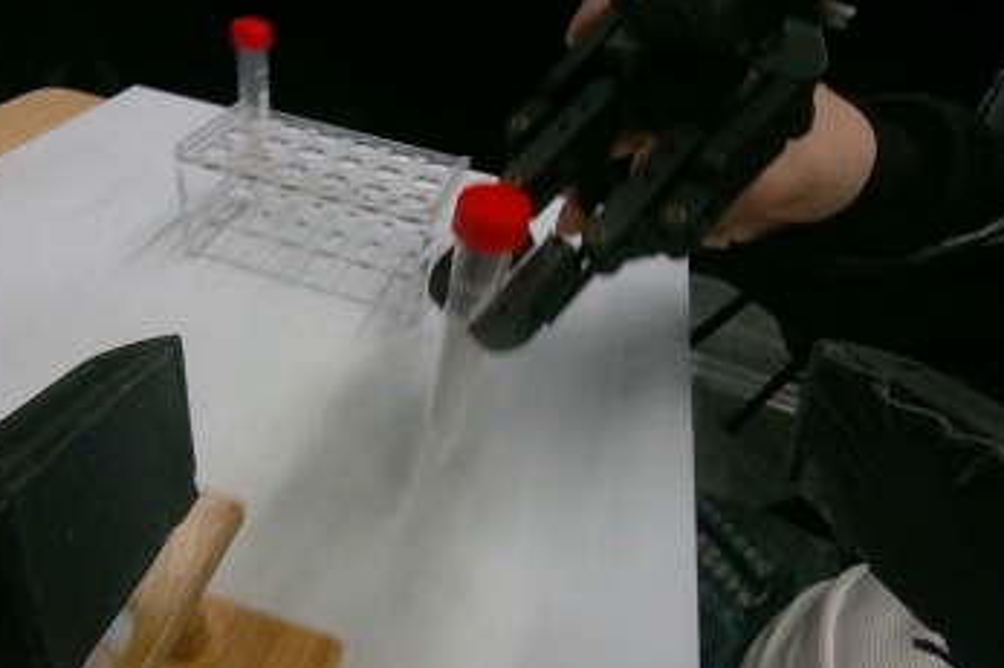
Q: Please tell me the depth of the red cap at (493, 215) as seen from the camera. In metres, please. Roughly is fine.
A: Somewhere near 0.17 m.
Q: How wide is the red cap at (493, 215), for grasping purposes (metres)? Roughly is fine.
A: Something like 0.02 m.
